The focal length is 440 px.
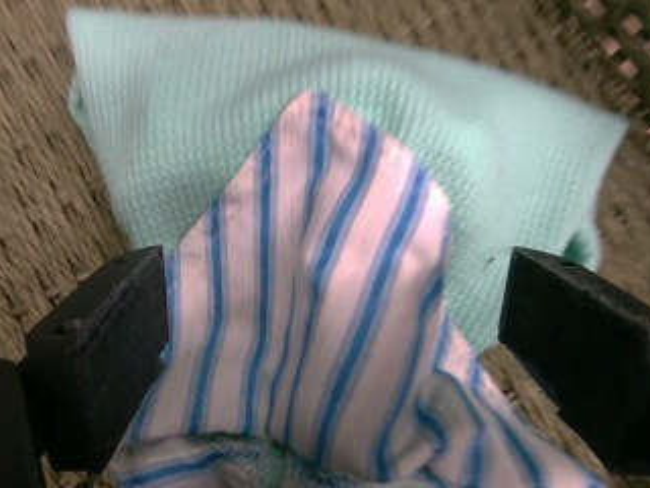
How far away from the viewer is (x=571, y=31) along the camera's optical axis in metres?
0.164

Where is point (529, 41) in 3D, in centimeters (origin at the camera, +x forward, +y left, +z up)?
(16.5, -7.4, 7.4)

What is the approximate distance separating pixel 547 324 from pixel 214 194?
79mm

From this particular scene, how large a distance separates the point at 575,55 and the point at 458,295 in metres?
0.110

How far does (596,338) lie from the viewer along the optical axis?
0.075 metres

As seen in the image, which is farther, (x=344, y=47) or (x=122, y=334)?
(x=344, y=47)

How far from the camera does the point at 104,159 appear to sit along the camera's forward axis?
0.424 ft

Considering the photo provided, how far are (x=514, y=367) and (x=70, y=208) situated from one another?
0.500 ft

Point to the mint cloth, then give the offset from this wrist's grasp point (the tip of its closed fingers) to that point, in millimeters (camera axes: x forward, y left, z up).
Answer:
(202, 112), offset (12, 38, 44)

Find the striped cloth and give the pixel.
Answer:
(323, 306)

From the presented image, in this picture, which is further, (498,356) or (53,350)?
(498,356)

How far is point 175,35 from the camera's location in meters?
0.131

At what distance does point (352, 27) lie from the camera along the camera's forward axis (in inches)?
6.18

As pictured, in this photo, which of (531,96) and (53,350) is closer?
(53,350)

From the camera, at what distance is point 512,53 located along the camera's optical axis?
163 mm

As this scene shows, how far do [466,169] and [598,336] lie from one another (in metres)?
0.065

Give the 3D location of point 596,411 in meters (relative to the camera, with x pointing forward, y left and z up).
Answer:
(0.075, -0.044, -0.027)

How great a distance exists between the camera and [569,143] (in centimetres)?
14.4

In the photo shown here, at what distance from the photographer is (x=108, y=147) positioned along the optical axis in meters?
0.128
